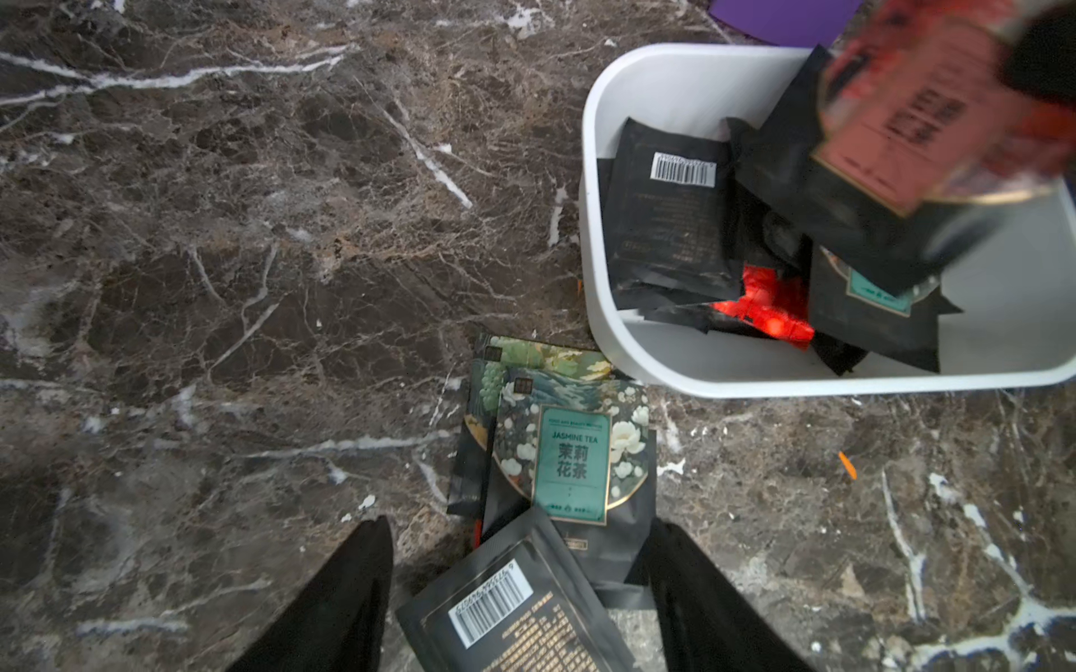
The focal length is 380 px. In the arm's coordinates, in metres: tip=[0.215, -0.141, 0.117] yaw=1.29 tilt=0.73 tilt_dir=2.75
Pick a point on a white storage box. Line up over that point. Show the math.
White storage box: pixel (678, 87)
Where the gripper would land: (510, 488)
Offset right in the image ≈ 0.091 m
Offset up in the image ≈ 0.200 m
Image right, in the arm's axes = (cos(yaw), sin(yaw)) = (cos(1.29), sin(1.29)) = (0.277, 0.961)
Image up, in the arm's axes = (-sin(yaw), cos(yaw)) = (-0.961, 0.277)
Move = offset right * image right + offset up * image up = 0.091 * (0.277, 0.961) + 0.200 * (-0.961, 0.277) = (-0.167, 0.143) m
New position = tip + move = (0.215, -0.141) + (-0.167, 0.143) = (0.048, 0.002) m
Length of the move = sqrt((-0.167)^2 + 0.143^2) = 0.220 m
Lined up already (within 0.02 m)? 0.220 >= 0.02, so no
